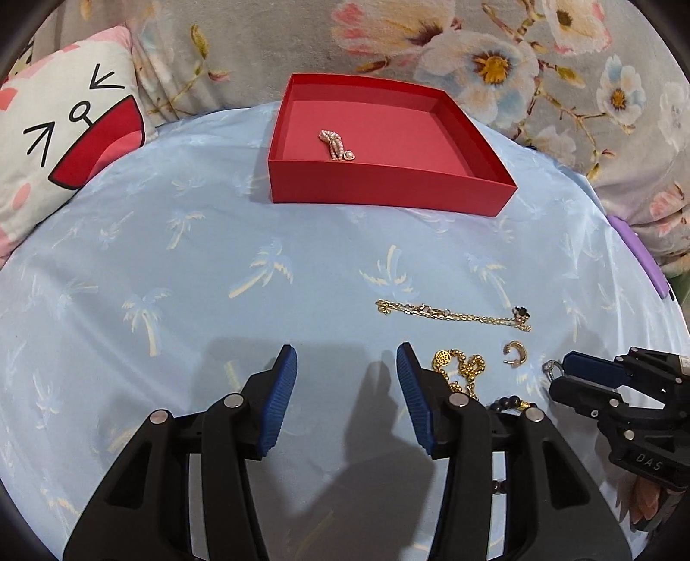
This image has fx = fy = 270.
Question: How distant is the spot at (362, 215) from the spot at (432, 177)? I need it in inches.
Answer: 2.8 inches.

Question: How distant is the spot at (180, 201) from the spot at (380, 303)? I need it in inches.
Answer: 8.5 inches.

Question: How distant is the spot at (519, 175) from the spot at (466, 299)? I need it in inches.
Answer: 10.8 inches.

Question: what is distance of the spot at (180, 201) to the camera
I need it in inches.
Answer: 8.6 inches.

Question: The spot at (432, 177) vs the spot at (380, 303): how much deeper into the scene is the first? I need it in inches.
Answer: 1.8 inches.

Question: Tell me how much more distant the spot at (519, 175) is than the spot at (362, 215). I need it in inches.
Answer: 3.3 inches.

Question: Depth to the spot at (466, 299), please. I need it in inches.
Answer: 6.9 inches.

